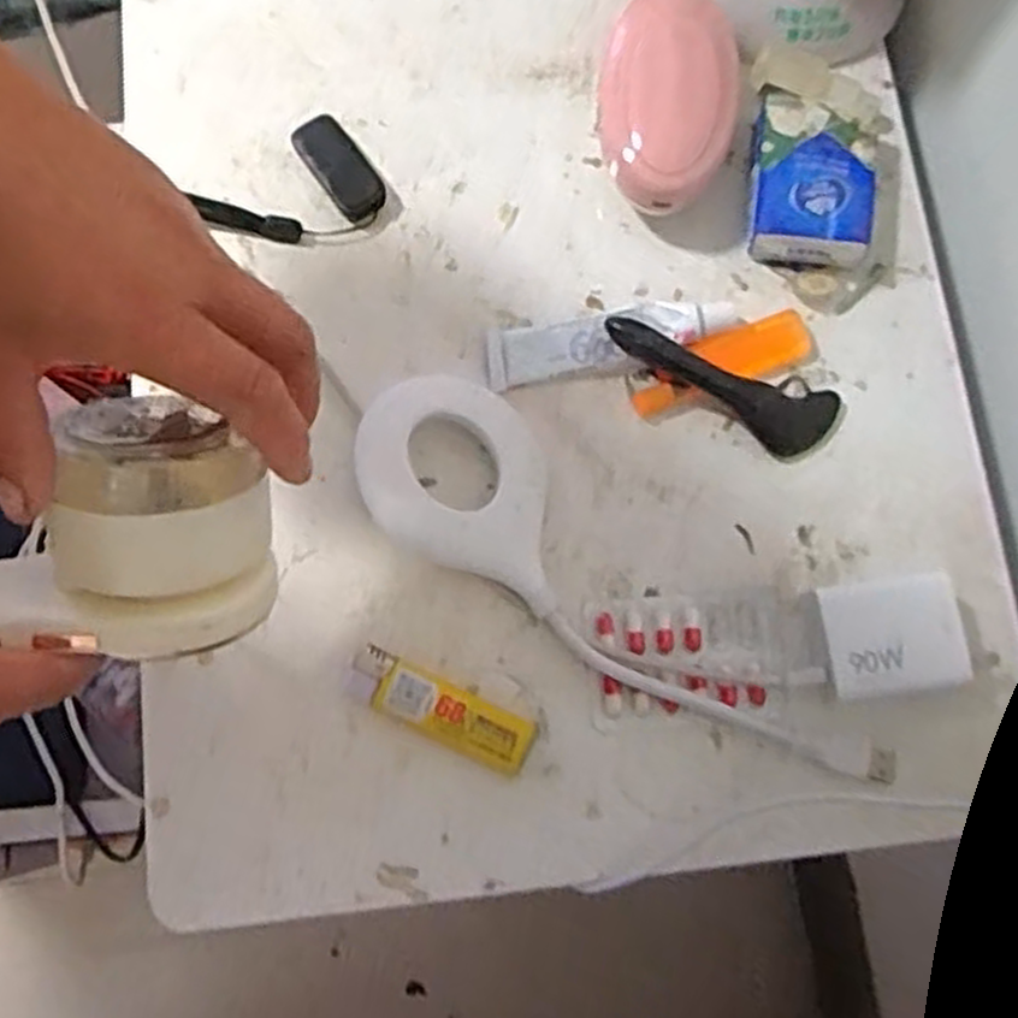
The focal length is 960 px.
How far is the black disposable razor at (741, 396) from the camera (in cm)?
42.9
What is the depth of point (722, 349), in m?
0.429
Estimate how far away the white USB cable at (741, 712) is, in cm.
40.5
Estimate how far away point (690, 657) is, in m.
0.407
